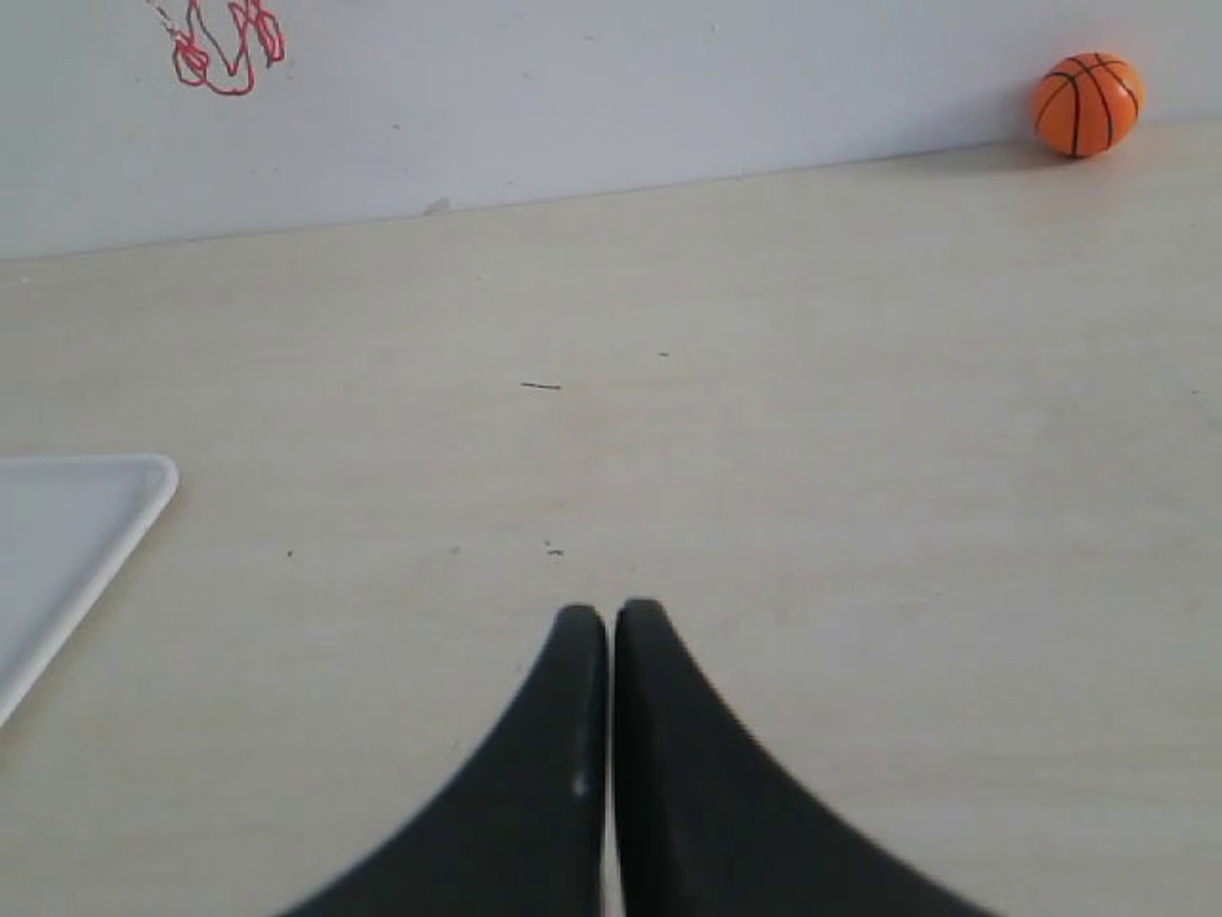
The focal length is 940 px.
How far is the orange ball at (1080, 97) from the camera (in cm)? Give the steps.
True span ≈ 6.1 cm
Edge pixels: (1054, 68), (1120, 142)
Span in the image = √((1120 − 1054)² + (142 − 68)²) = 99 px
Distance from the camera = focal length × true span ÷ span in the image = 940 × 6.1 ÷ 99 = 57.9 cm
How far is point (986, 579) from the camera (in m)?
0.33
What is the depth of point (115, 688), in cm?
34.8
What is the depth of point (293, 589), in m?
0.38
